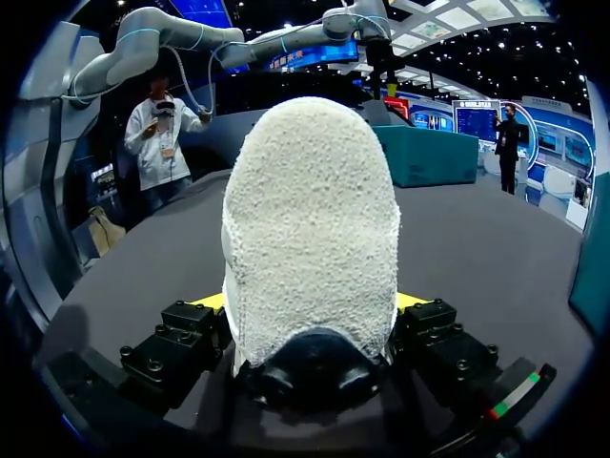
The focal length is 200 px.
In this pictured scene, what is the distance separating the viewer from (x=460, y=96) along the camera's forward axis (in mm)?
4454

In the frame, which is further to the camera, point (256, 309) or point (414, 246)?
point (414, 246)

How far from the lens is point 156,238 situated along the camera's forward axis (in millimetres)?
272

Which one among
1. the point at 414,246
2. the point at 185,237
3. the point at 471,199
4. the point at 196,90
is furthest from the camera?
the point at 196,90

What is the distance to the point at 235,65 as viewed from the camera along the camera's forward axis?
0.539m

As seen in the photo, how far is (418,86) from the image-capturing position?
4.420 m

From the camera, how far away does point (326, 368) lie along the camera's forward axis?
0.160 ft

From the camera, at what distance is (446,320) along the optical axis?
2.47 inches

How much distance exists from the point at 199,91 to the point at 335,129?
2.934 m

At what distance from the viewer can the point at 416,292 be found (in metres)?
0.144

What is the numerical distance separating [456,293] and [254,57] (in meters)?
0.817

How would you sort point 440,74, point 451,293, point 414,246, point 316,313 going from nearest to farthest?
point 316,313 → point 451,293 → point 414,246 → point 440,74

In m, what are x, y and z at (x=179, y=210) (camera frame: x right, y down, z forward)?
(-0.297, -0.022, 0.396)

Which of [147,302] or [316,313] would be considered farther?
[147,302]

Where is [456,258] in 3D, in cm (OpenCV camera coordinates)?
(15.9, 4.2, 17.4)

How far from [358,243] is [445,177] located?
507 millimetres

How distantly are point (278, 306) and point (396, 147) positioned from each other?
0.458 m

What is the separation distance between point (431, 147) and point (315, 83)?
8.359ft

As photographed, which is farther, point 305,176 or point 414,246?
point 414,246

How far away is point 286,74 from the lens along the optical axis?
7.147 feet

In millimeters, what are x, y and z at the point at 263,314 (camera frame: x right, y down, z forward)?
(-15, 32, 62)

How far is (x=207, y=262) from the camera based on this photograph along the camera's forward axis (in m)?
0.206
